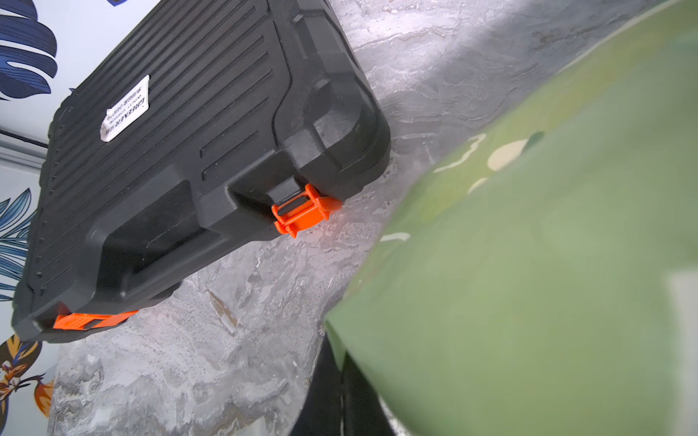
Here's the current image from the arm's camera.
depth reading for the surface at (x=362, y=406): 6.1 cm
the surface at (x=278, y=354) depth: 18.7 cm
camera depth of the surface at (x=257, y=342): 19.7 cm
the surface at (x=145, y=60) depth: 23.4 cm
distance the surface at (x=257, y=342) to the surface at (x=579, y=16): 31.6 cm
direct distance the surface at (x=278, y=354)–the surface at (x=362, y=406): 15.0 cm
the surface at (x=62, y=99) distance from lens: 36.9 cm
the surface at (x=62, y=99) ↔ the surface at (x=145, y=60) distance: 27.4 cm
